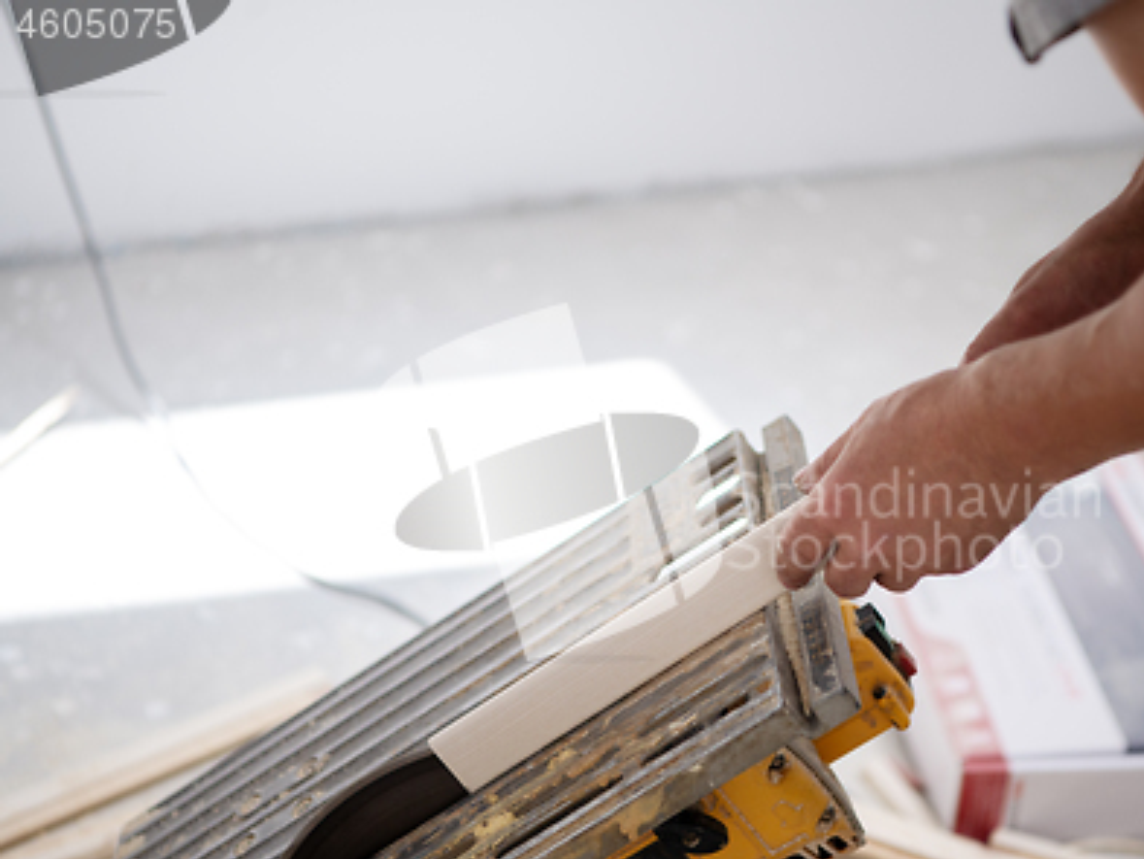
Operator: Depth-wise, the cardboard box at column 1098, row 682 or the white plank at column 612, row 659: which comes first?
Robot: The white plank
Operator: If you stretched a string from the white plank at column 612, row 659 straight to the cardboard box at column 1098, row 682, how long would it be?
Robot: About 575 mm
